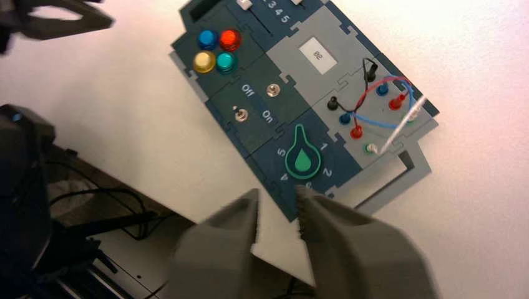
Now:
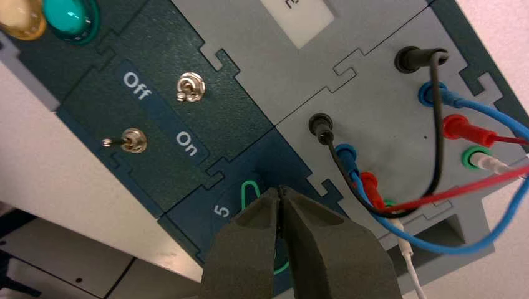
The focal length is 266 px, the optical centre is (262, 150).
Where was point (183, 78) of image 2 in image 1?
[270, 86]
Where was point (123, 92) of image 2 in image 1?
[240, 93]
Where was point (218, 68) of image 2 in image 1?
[286, 82]
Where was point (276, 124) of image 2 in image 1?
[312, 106]
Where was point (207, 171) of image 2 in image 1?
[276, 130]
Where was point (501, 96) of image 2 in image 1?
[413, 91]
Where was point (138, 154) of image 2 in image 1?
[242, 122]
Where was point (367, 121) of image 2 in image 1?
[354, 103]
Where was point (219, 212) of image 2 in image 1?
[280, 153]
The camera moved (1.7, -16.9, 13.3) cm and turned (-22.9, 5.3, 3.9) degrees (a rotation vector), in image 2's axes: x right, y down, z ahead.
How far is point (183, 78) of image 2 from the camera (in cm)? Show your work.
In image 1: (270, 86)
Lens distortion: small
Corrected for the turn = (270, 86) rotated by (22.9, -5.3, -3.9) degrees = (235, -46)
Disparity in y = -46 - 78 = -124 px
Pixels from centre = -46 - 150 = -196 px
Depth = (focal length * move down - pixels from centre * move ahead) / disparity = (266 * (-16.9) - (-196) * 13.3) / (-124) = (-4495.4 - (-2606.8)) / (-124) = -1888.6 / (-124) = 15.2 cm
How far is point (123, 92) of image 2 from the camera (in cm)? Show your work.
In image 1: (240, 93)
Lens distortion: small
Corrected for the turn = (240, 93) rotated by (22.9, -5.3, -3.9) degrees = (199, -35)
Disparity in y = -35 - 92 = -127 px
Pixels from centre = -35 - 150 = -185 px
Depth = (focal length * move down - pixels from centre * move ahead) / disparity = (266 * (-16.9) - (-185) * 13.3) / (-127) = (-4495.4 - (-2460.5)) / (-127) = -2034.9 / (-127) = 16.0 cm
